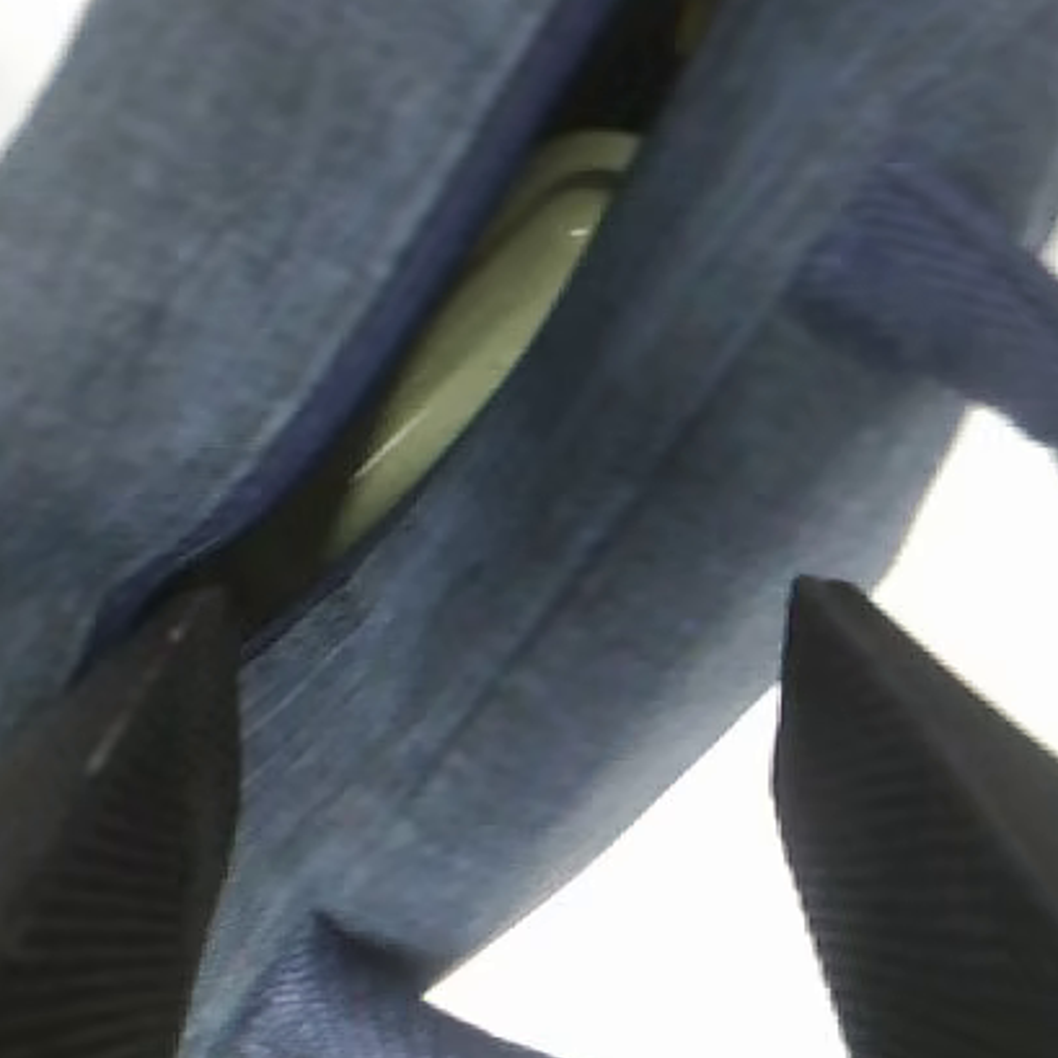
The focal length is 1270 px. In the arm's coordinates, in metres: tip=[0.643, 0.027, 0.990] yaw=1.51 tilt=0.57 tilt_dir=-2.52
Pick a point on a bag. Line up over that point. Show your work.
Bag: at (190, 479)
Spot straight below the gripper: (805, 509)
Error right in the picture ≈ -0.054 m
Error up in the picture ≈ 0.017 m
Picture right, in the arm's axes = (cos(yaw), sin(yaw)) = (cos(1.51), sin(1.51)) = (0.061, 0.998)
Picture up, in the arm's axes = (-sin(yaw), cos(yaw)) = (-0.998, 0.061)
Move = error right * picture right + error up * picture up = -0.054 * (0.061, 0.998) + 0.017 * (-0.998, 0.061) = (-0.020, -0.053) m
Target = tip + move = (0.643, 0.027) + (-0.020, -0.053) = (0.623, -0.026) m
Length of the move = sqrt((-0.020)^2 + (-0.053)^2) = 0.057 m
Lined up already (within 0.02 m)? 0.057 >= 0.02, so no
